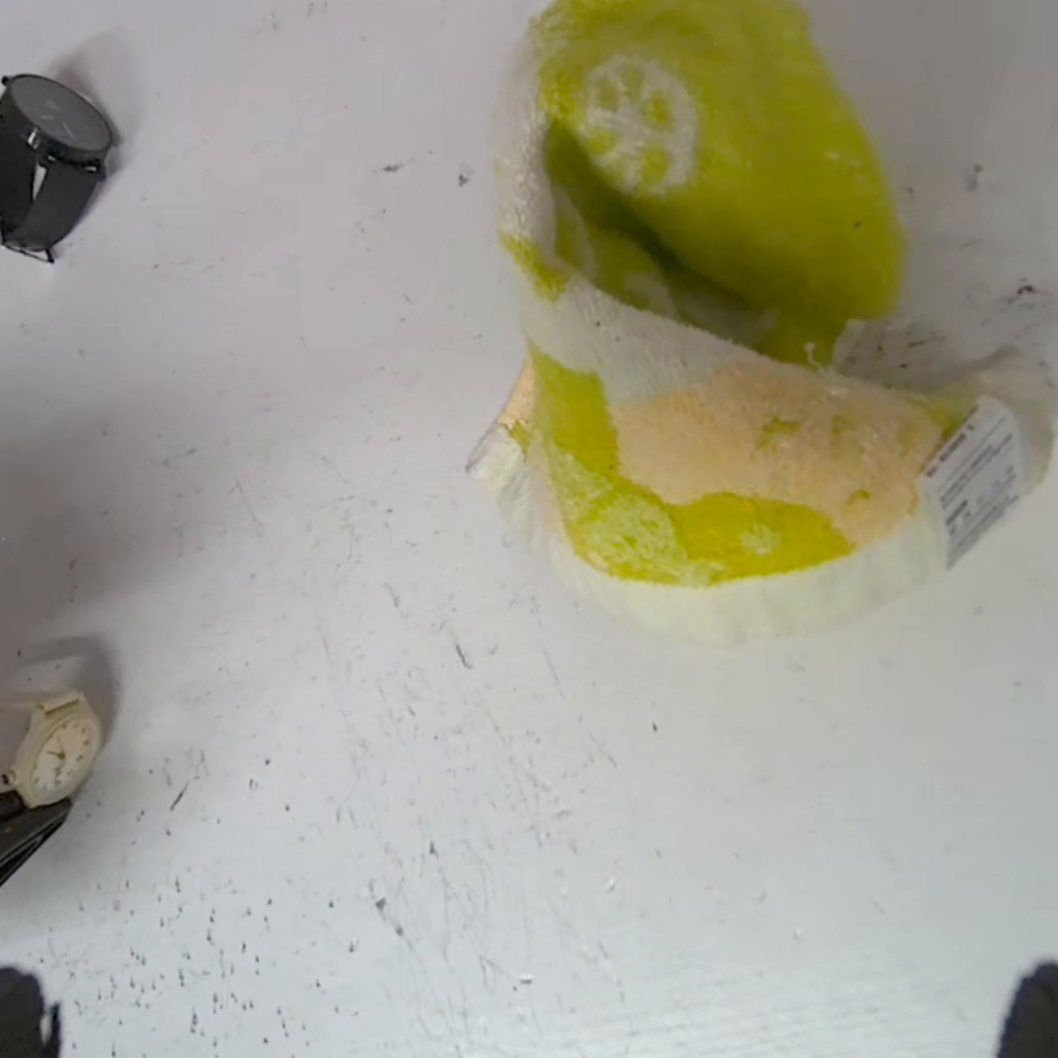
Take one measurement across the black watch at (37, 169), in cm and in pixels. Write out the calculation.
Actual span ≈ 6.3 cm
Edges: (10, 249), (66, 87)
Apparent span = √((66 − 10)² + (249 − 87)²) = 171 px
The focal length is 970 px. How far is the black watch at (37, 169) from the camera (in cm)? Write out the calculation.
Depth = focal length × actual span / apparent span = 970 × 6.3 / 171 = 35.7 cm
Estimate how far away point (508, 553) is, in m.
0.318
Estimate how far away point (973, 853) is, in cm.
26.3
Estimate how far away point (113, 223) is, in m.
0.391
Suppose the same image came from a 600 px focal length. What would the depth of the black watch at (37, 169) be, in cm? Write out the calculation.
Depth = focal length × actual span / apparent span = 600 × 6.3 / 171 = 22.1 cm
